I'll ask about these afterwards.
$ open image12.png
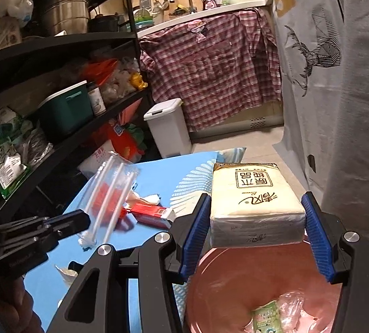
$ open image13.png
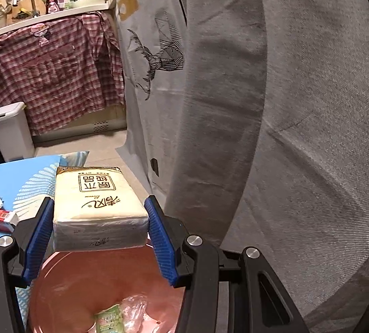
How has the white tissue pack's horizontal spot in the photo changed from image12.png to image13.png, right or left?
left

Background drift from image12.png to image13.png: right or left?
left

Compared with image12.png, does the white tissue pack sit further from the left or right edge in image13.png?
right

